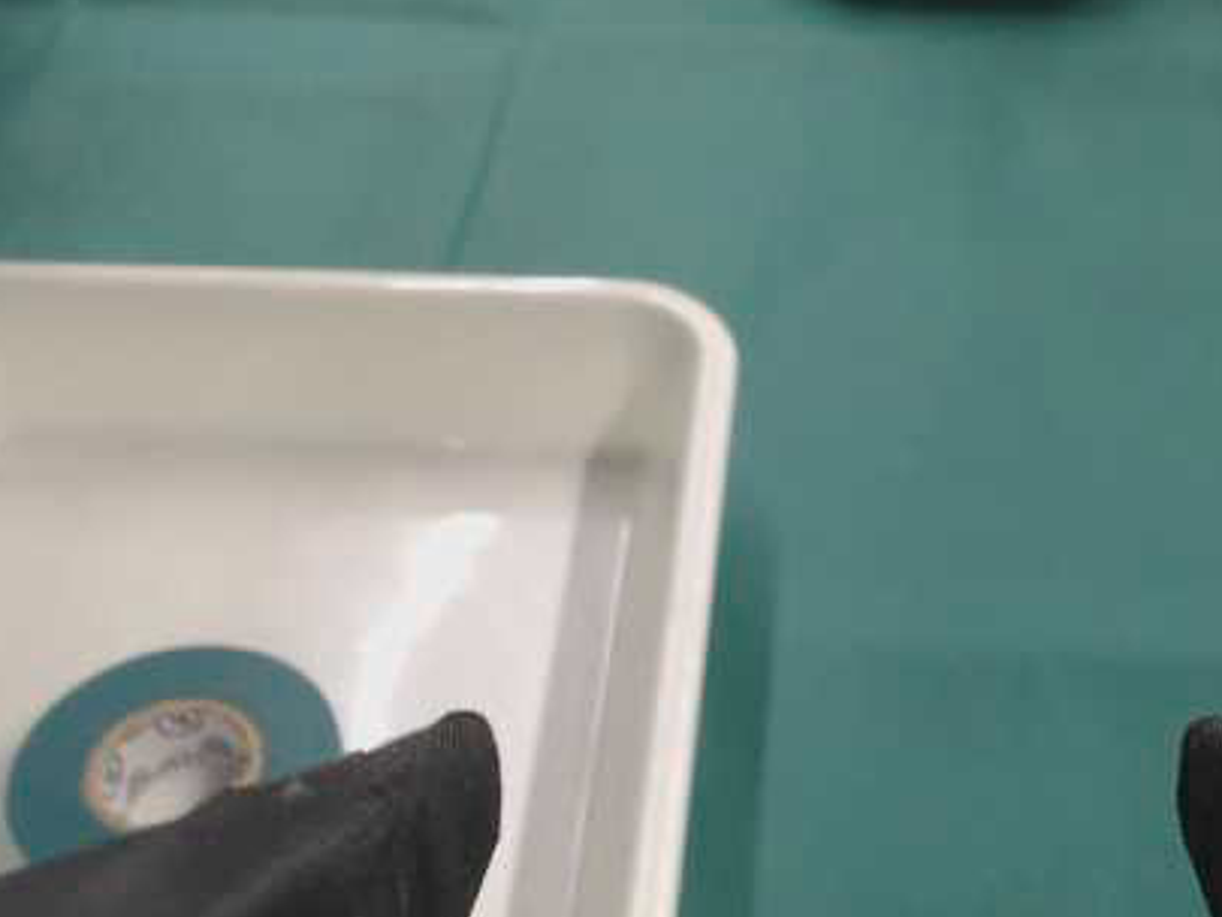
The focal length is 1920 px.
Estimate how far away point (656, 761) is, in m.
0.403
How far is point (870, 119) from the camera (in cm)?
62.4
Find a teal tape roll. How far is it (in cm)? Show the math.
Location: (170, 728)
Edges: (7, 793), (309, 680)
Span in the image = √((309 - 7)² + (793 - 680)²) = 322 px
True span ≈ 6.9 cm
Depth = focal length · true span / span in the image = 1920 · 6.9 / 322 = 41.1 cm
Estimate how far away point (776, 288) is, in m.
0.567
